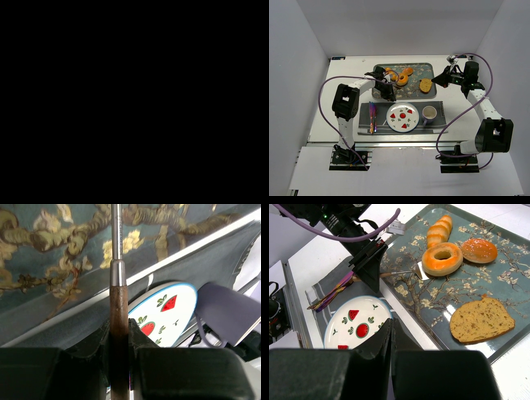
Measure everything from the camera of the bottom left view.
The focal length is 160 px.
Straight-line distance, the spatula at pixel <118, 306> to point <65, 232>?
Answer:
around 2.3 inches
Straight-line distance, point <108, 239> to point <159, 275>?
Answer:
around 3.4 inches
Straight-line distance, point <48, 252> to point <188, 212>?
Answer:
around 5.4 inches
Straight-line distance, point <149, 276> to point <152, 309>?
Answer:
around 2.2 inches
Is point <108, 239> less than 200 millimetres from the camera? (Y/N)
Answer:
Y
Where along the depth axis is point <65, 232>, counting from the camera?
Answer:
around 4.0 inches
